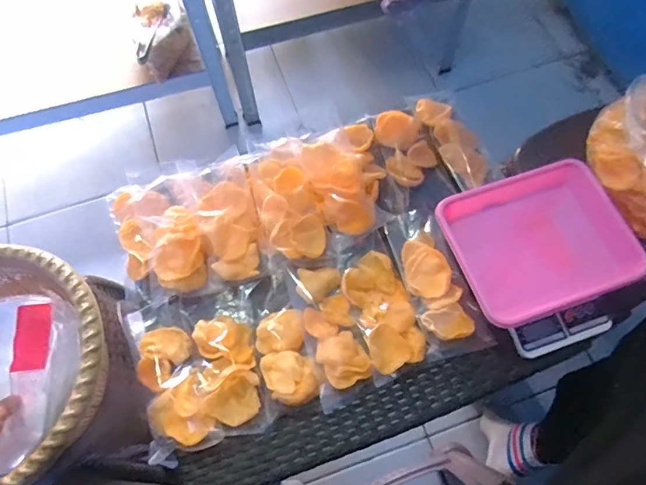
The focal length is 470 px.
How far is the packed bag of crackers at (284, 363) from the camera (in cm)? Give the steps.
Opposite edges: (272, 313), (300, 405)
Physical size: about 12.2 cm
Apparent size = sqrt((300 - 272)^2 + (405 - 313)^2) = 96 px
Depth = focal length * physical size / apparent size = 470 * 12.2 / 96 = 59.7 cm
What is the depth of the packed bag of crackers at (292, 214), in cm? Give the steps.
Opposite edges: (268, 158), (307, 259)
Physical size: about 15.1 cm
Apparent size = sqrt((307 - 268)^2 + (259 - 158)^2) = 108 px
Depth = focal length * physical size / apparent size = 470 * 15.1 / 108 = 65.7 cm
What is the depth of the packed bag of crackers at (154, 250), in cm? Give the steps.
Opposite edges: (138, 185), (167, 299)
Physical size: about 16.2 cm
Apparent size = sqrt((167 - 138)^2 + (299 - 185)^2) = 118 px
Depth = focal length * physical size / apparent size = 470 * 16.2 / 118 = 64.5 cm
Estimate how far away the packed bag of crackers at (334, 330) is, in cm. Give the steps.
Opposite edges: (302, 268), (334, 410)
Physical size: about 18.6 cm
Apparent size = sqrt((334 - 302)^2 + (410 - 268)^2) = 146 px
Depth = focal length * physical size / apparent size = 470 * 18.6 / 146 = 59.9 cm
